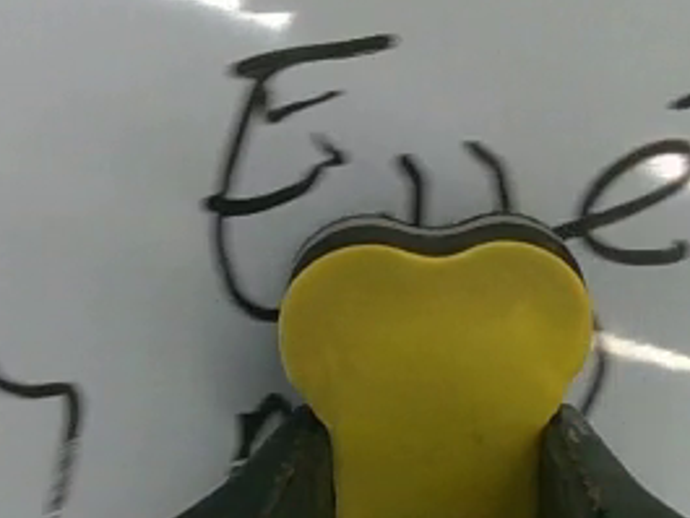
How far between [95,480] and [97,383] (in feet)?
0.05

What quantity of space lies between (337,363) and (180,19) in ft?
0.16

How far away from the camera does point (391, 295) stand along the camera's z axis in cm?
12.4

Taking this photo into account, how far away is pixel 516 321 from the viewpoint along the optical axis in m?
0.12

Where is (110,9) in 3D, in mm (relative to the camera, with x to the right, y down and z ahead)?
(-30, -32, 134)

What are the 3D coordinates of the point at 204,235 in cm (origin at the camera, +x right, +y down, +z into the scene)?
(-1.9, -0.3, 14.3)

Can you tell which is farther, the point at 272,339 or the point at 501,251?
the point at 272,339

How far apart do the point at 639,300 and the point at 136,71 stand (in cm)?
7.8

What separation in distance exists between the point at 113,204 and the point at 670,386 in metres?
0.09

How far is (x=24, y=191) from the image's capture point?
140mm

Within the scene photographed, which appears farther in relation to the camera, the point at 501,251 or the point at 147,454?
the point at 147,454

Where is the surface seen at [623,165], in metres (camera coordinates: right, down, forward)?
(0.040, -0.013, 0.143)

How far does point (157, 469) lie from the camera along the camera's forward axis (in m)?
0.15

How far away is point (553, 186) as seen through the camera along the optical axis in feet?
0.47

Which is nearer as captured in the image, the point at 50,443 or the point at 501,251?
the point at 501,251

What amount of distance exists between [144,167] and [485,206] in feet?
0.15

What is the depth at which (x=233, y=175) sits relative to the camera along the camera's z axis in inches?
5.54

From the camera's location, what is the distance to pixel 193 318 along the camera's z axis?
0.479 feet

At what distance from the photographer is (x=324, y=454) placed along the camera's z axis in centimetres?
13.0

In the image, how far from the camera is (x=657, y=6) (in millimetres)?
137

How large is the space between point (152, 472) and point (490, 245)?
64mm
